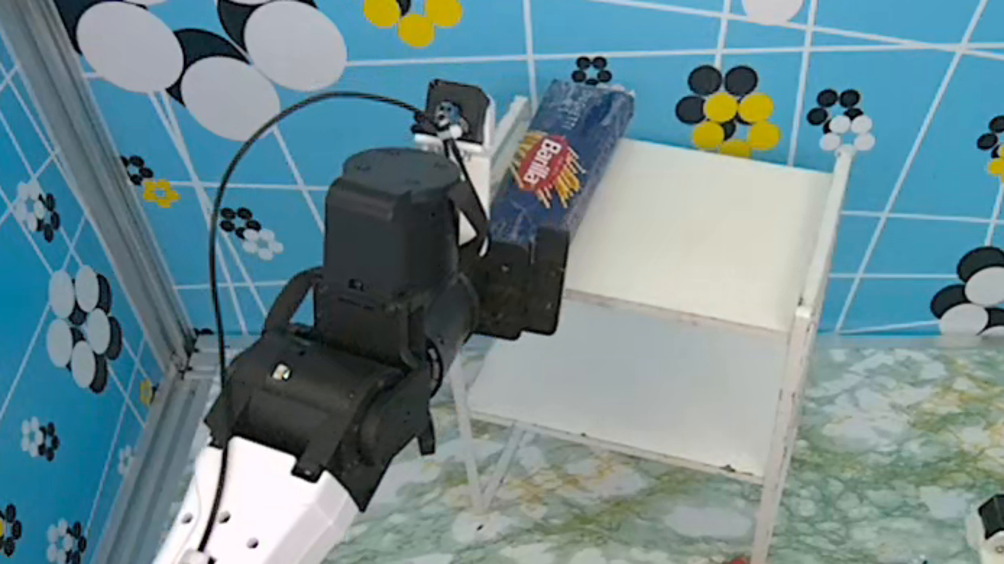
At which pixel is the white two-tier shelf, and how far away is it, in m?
(679, 326), 0.788 m
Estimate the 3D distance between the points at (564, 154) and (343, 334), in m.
0.369
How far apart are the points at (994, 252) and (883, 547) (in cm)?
36.7
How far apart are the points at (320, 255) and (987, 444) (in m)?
0.753
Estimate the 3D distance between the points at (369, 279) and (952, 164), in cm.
77.1
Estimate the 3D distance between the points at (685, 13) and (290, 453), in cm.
66.2
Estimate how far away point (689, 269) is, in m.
0.815
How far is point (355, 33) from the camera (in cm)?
97.8
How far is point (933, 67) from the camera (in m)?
1.010
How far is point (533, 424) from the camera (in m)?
0.937
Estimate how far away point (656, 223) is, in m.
0.859
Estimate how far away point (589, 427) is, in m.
0.934
